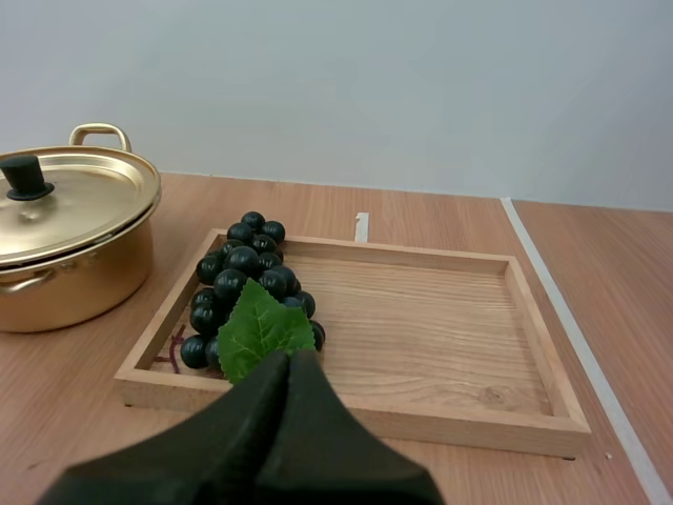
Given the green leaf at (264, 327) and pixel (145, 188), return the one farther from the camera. pixel (145, 188)
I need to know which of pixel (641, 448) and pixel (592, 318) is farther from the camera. pixel (592, 318)
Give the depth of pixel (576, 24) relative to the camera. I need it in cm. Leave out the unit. 36.8
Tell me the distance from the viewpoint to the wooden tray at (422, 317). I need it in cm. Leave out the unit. 29.9
